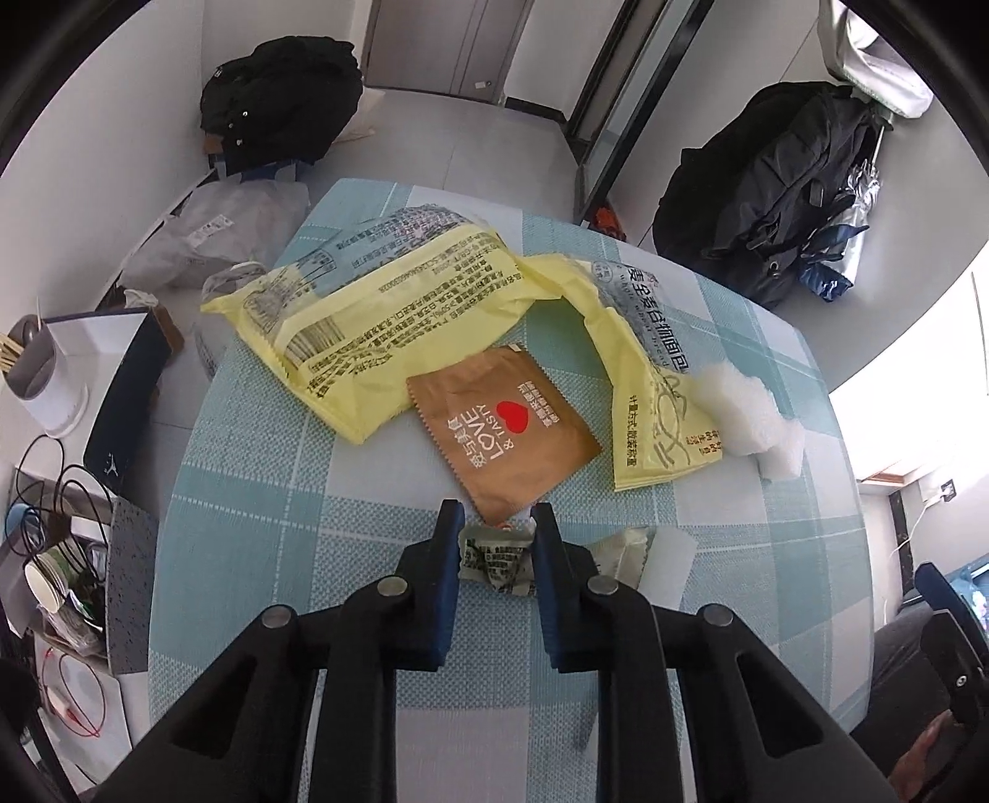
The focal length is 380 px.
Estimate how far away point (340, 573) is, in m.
0.109
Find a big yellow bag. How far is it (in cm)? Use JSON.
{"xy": [384, 309], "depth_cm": 14.3}
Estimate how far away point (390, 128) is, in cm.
117.2
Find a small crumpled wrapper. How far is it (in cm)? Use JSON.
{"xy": [498, 556], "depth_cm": 11.8}
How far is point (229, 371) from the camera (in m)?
0.127
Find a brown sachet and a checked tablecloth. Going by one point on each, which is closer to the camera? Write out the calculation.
Brown sachet: at (504, 436), depth: about 14.4 cm
Checked tablecloth: at (279, 495), depth: about 11.4 cm
Depths: 11.4 < 14.4
Closer: checked tablecloth
